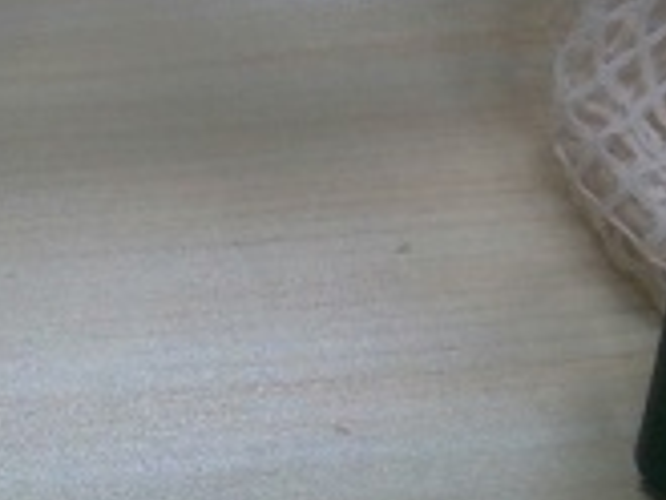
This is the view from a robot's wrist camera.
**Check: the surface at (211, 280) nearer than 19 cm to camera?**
Yes.

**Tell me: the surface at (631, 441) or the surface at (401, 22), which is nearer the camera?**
The surface at (631, 441).

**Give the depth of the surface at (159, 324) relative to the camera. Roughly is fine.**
About 9 cm.

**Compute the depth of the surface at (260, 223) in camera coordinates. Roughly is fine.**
About 10 cm.

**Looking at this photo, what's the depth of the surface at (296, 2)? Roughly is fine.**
About 12 cm.

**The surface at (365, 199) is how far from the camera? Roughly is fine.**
About 11 cm.

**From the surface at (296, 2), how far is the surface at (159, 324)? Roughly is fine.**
About 5 cm.

